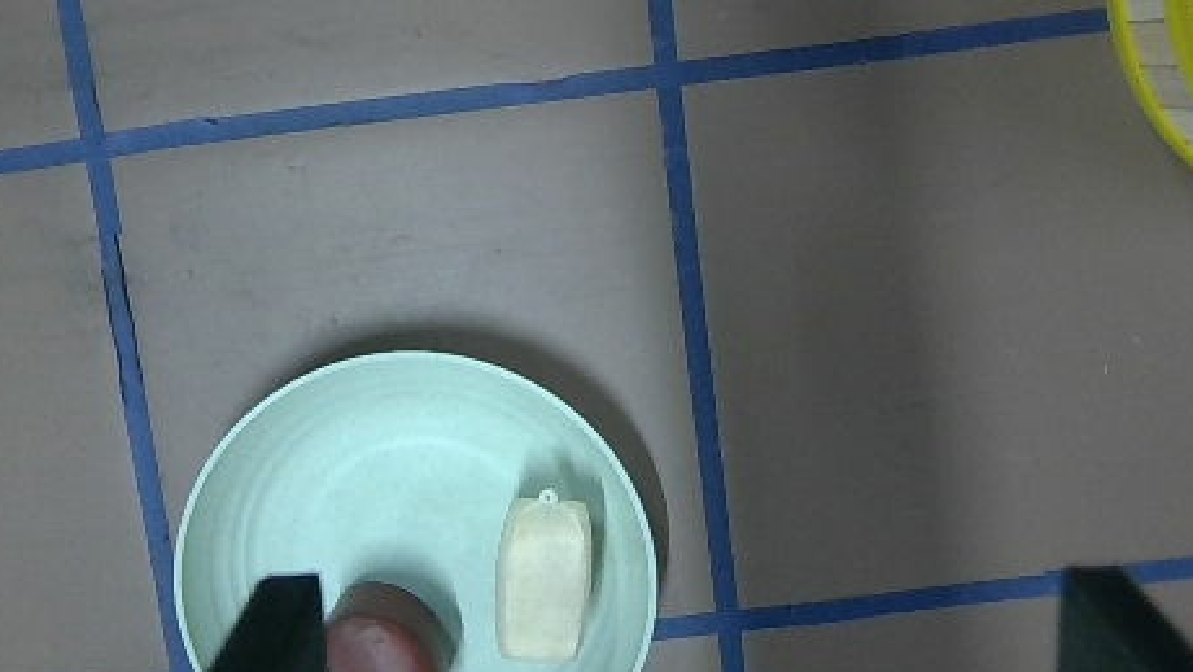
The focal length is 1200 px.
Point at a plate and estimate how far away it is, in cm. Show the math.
Location: (379, 470)
Edges: (175, 570), (654, 570)
Size in pixels = 654 - 175 = 479 px
True size: about 19.9 cm
Depth = focal length * true size / size in pixels = 1200 * 19.9 / 479 = 49.9 cm
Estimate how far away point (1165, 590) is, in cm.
51.8
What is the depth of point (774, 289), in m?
0.506
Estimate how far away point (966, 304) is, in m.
0.505
